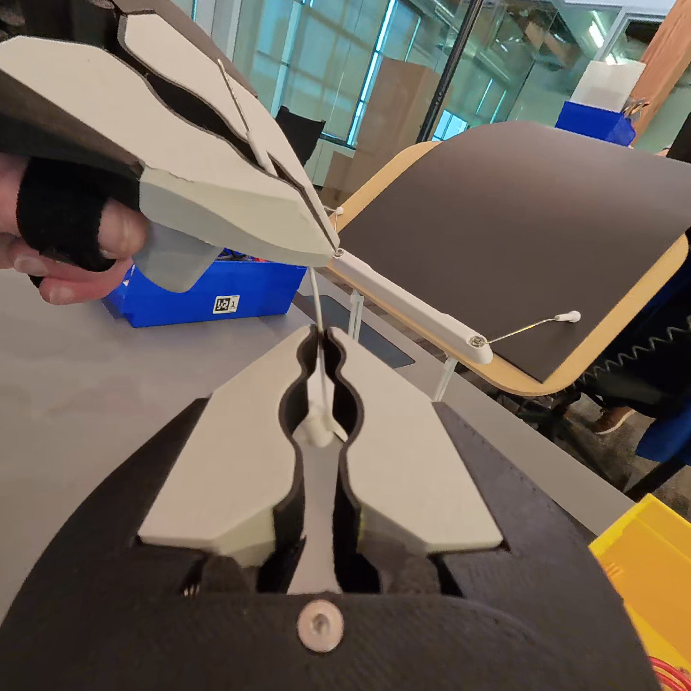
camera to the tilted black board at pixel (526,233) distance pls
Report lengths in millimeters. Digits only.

420

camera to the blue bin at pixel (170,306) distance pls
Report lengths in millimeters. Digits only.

499

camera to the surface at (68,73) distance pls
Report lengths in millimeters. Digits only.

91

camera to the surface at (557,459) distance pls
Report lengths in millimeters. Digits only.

576

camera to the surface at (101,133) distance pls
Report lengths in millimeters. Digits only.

87

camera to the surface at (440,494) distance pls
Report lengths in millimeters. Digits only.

72

